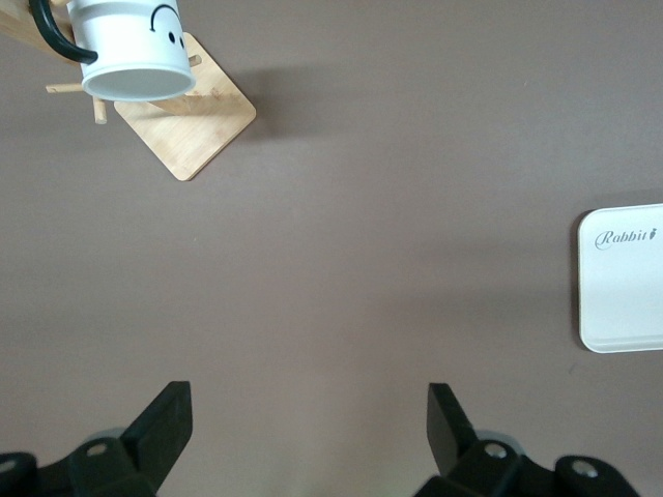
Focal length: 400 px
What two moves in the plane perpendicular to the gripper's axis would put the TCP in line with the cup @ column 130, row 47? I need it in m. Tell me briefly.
Move 0.152 metres left and 0.211 metres up.

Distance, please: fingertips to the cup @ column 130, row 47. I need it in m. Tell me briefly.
Approximately 0.309 metres.

